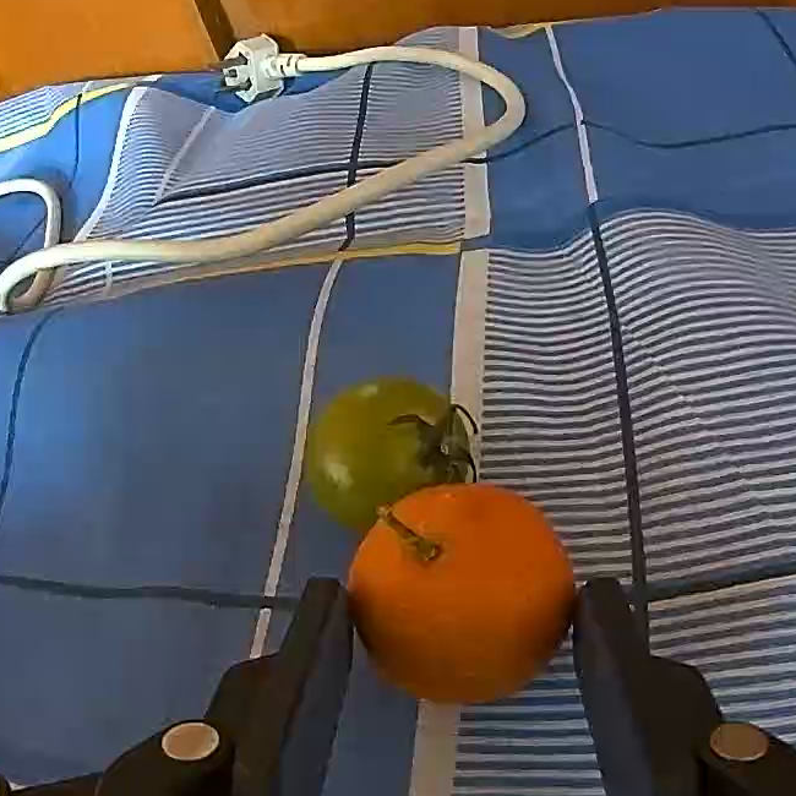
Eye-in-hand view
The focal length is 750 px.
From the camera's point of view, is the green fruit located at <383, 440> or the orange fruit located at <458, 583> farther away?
the green fruit
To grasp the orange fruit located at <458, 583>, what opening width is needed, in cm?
3.5 cm
